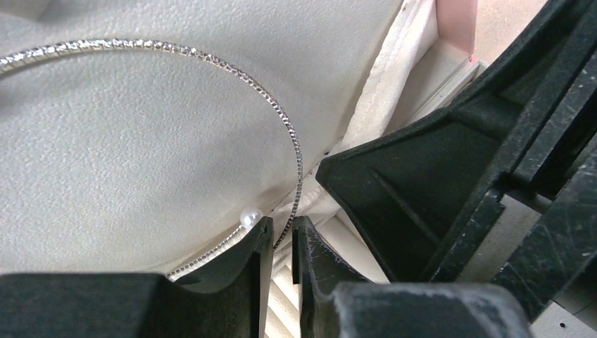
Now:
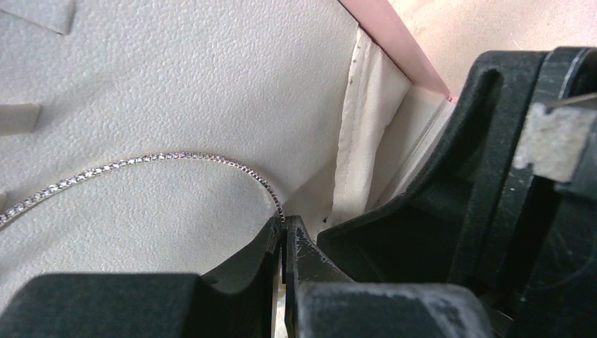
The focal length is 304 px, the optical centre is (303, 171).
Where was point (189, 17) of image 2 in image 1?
out of view
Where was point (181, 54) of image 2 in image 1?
out of view
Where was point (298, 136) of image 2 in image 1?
[337, 57]
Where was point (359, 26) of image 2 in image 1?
out of view
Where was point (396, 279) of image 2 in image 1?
[412, 207]
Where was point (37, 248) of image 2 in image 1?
[59, 88]
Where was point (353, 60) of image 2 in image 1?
out of view
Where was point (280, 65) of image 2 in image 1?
out of view
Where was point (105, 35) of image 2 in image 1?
out of view
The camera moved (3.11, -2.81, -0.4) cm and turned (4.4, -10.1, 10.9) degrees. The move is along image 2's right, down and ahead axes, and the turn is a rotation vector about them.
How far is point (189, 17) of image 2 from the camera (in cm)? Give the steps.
Same point in image 1: out of view, so can't triangulate
Depth by eye ≈ 8.7 cm
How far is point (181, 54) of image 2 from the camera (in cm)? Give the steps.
Same point in image 1: out of view, so can't triangulate
Depth by eye ≈ 9.1 cm
